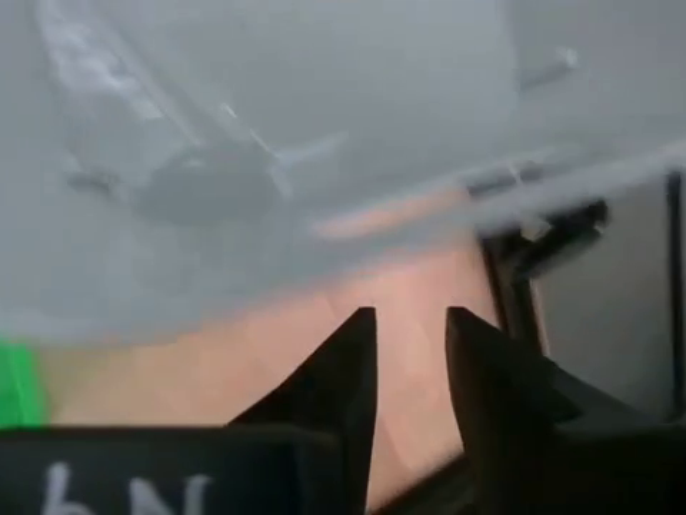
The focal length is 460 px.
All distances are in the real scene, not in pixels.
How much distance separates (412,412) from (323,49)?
0.224 meters

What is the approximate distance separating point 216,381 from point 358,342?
19.3 cm

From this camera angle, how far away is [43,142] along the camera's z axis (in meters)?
0.188

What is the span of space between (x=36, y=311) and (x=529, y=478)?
0.719ft

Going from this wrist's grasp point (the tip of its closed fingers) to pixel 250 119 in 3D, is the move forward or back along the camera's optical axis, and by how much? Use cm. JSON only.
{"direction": "forward", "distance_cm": 10.9}

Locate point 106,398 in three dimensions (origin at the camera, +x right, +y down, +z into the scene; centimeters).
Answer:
(-11.9, 7.1, 23.5)

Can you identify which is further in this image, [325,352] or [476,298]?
[476,298]

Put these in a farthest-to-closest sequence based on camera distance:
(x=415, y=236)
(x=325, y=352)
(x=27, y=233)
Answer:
(x=415, y=236) → (x=27, y=233) → (x=325, y=352)

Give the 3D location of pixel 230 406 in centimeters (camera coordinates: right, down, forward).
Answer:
(-6.4, 8.5, 26.6)

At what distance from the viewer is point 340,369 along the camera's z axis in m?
0.076

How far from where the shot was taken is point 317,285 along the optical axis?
0.260 metres

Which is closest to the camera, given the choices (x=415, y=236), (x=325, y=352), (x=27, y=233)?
(x=325, y=352)

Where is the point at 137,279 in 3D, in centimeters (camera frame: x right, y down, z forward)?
(-9.8, 1.1, 22.3)

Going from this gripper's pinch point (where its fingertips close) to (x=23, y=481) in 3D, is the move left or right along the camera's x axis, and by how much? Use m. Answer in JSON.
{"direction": "left", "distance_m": 0.039}

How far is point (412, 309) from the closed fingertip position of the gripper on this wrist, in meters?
0.186

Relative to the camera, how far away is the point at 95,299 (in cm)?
21.7

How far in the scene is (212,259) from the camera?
0.235 metres

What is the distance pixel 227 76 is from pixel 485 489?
0.631ft

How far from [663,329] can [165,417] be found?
433mm

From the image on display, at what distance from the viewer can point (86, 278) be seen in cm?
21.3

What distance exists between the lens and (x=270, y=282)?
249mm

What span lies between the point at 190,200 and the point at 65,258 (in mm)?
59

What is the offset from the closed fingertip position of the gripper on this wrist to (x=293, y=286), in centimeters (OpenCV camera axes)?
(-4.1, -0.2, 14.6)

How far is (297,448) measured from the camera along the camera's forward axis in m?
0.044

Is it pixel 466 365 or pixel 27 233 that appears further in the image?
pixel 27 233

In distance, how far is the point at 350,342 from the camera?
87 mm

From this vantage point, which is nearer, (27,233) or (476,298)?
(27,233)
